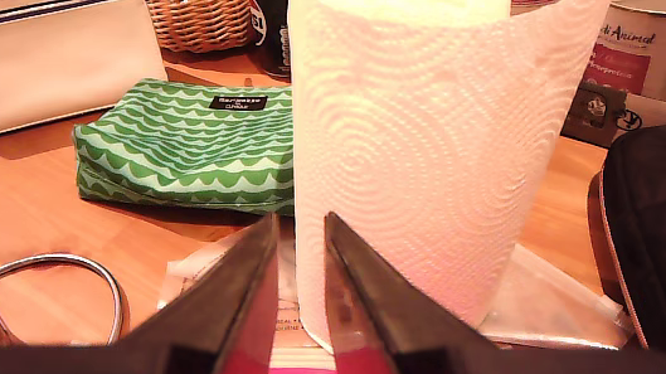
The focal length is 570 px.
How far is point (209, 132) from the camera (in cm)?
48.6
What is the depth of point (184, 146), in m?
0.464
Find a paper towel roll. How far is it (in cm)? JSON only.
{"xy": [432, 96], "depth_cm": 20.0}
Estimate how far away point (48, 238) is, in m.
0.427
